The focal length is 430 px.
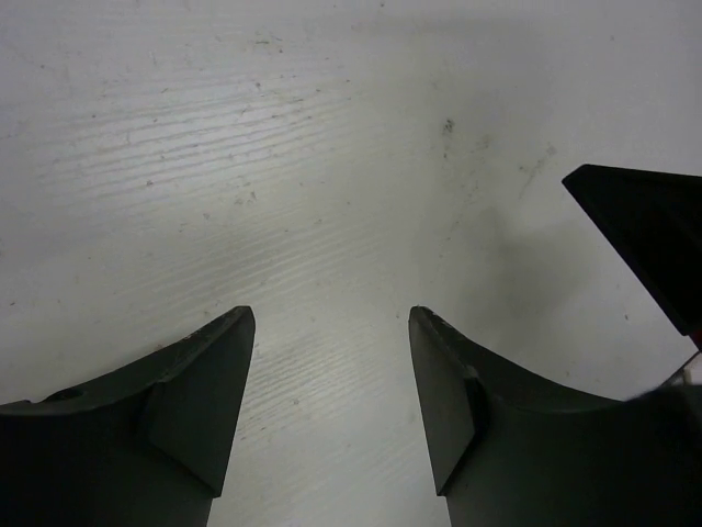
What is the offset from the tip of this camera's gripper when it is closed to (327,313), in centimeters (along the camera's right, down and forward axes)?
(-0.3, 0.6, 6.9)

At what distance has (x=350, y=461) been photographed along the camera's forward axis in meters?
0.23

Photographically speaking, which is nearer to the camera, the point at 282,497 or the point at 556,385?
the point at 556,385

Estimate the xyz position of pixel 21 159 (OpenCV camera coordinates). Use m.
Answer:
(-0.116, -0.040, 0.153)

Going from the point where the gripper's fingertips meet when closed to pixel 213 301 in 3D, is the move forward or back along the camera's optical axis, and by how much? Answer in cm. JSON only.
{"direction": "forward", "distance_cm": 4.0}

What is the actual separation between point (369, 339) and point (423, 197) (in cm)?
8.8

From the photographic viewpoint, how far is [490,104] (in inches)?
10.70

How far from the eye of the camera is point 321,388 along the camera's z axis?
21.8 cm

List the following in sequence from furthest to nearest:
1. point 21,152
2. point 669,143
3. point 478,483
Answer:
1. point 669,143
2. point 21,152
3. point 478,483

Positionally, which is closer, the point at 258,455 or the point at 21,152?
the point at 21,152

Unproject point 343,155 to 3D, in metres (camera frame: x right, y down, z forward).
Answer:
(0.001, -0.059, 0.220)

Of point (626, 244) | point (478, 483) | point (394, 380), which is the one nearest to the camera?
point (478, 483)

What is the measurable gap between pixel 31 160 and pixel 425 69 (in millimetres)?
199

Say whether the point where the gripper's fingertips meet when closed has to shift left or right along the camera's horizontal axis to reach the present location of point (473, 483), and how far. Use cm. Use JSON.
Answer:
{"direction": "right", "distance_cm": 2.9}

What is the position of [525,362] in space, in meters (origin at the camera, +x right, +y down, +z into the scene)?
(0.128, 0.065, 0.298)

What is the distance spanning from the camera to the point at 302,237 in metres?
0.21

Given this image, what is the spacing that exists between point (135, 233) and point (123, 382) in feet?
0.35

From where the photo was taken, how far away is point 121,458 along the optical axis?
2.54 inches

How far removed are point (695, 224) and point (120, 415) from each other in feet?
0.68

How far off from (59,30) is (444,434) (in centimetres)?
19.1

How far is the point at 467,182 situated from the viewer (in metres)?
0.26

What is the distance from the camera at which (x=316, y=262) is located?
0.21 metres

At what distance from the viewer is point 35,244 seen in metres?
0.16

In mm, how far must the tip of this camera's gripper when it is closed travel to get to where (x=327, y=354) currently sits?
75

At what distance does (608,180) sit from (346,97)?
5.07 inches

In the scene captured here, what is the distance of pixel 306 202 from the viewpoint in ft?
0.69

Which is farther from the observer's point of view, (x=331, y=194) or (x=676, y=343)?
(x=676, y=343)
